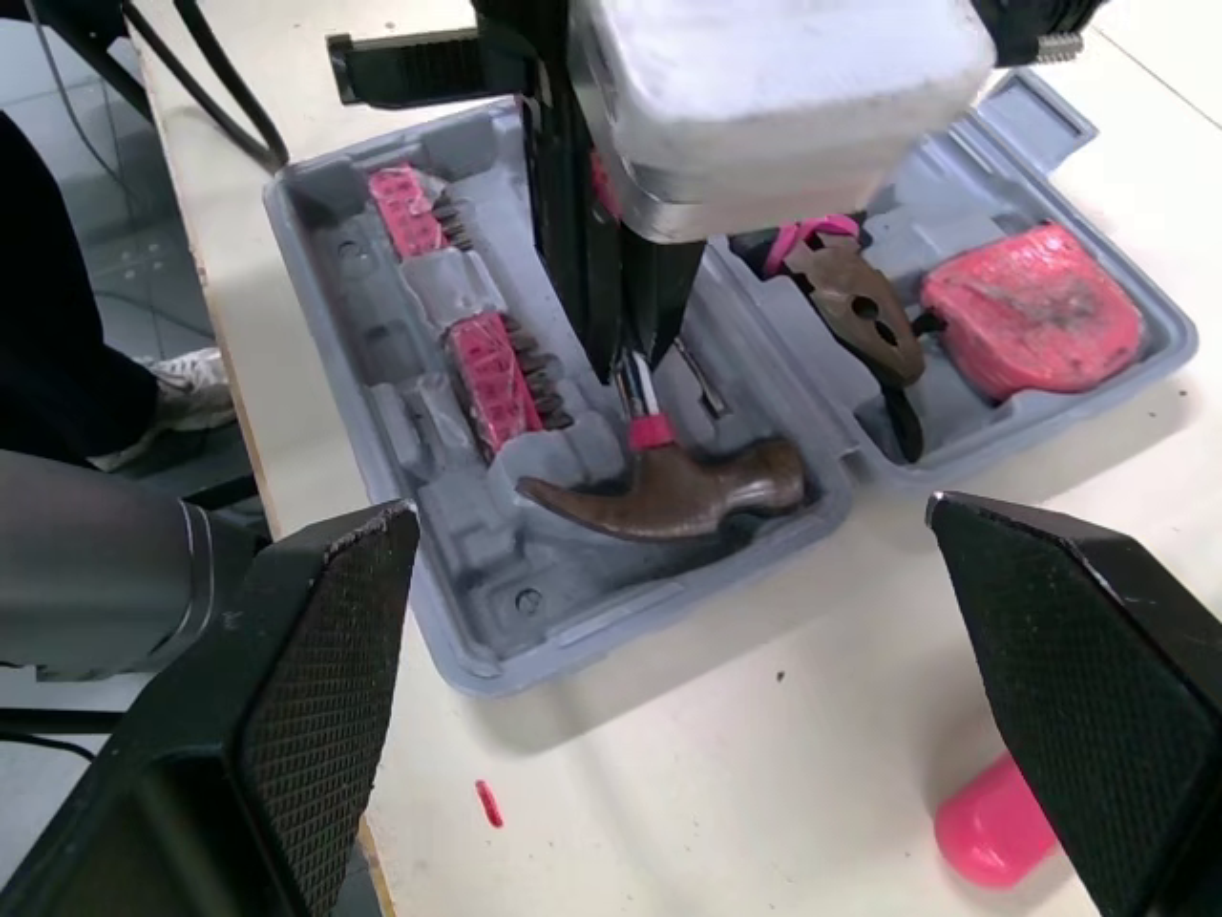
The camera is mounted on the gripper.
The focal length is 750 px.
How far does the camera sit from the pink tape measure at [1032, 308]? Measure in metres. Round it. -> 0.23
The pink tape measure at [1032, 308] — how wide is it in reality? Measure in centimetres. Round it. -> 6
